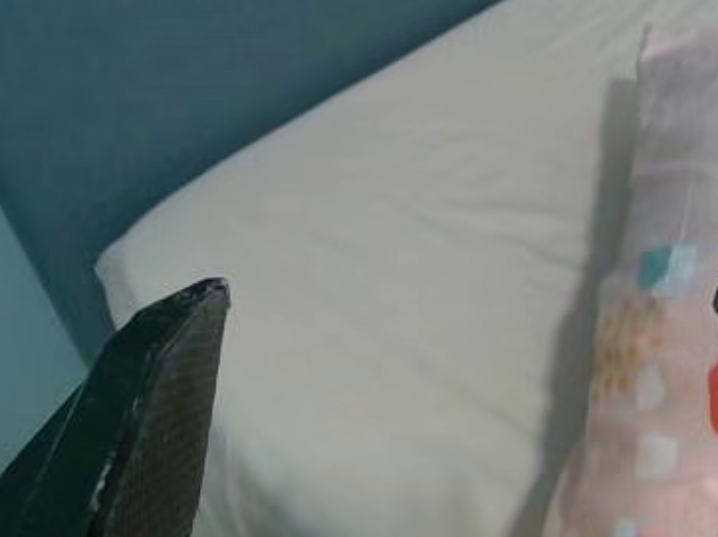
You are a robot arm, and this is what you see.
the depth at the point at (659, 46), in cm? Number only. 56.4
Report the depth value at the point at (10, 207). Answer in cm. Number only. 63.4
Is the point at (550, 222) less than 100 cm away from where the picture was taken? yep
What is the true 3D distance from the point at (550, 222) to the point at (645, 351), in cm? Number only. 24.4
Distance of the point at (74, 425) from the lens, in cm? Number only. 7.8
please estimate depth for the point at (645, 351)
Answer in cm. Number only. 33.7
